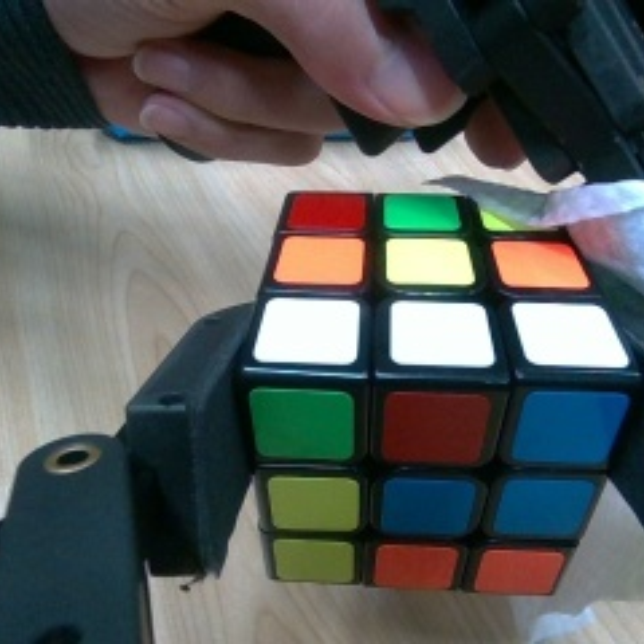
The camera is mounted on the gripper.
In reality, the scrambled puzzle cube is 49 millimetres wide.
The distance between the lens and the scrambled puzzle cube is 70 millimetres.
